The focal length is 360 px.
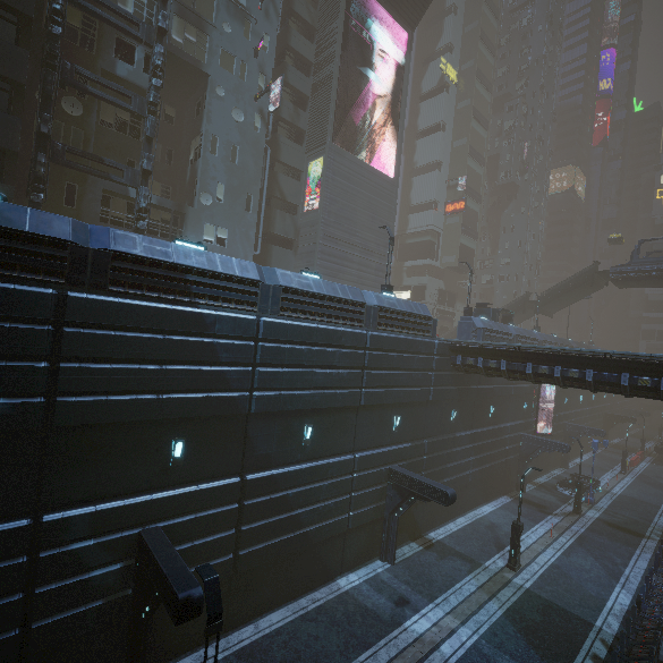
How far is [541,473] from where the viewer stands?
35742mm

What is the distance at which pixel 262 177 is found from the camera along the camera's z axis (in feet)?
91.8

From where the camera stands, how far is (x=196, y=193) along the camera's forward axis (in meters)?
24.6

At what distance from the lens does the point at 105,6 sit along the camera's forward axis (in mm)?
19157

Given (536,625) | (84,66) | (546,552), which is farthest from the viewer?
(546,552)

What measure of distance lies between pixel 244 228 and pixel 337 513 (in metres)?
20.0

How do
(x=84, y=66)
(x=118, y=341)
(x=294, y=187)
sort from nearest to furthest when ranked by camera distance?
(x=118, y=341), (x=84, y=66), (x=294, y=187)

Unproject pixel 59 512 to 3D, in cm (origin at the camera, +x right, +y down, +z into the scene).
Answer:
(-741, 495, 986)

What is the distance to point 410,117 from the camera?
196ft

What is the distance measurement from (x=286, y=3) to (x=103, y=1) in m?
17.5

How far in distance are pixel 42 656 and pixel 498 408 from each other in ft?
92.1

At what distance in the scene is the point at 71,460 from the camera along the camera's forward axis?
10.1 metres

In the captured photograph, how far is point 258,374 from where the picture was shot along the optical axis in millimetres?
13660

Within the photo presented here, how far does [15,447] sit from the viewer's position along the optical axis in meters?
9.27

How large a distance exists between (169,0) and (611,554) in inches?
1712

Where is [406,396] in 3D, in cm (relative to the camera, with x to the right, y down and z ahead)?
(412, 356, 1988)

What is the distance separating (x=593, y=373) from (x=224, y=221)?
23.8 metres

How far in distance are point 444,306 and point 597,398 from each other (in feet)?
79.0

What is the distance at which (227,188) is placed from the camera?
25.7 m

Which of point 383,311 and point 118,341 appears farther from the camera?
point 383,311

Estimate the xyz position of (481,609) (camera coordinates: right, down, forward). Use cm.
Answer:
(674, 1251, 1615)

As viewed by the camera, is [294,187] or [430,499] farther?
[294,187]

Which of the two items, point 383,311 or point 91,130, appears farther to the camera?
point 91,130
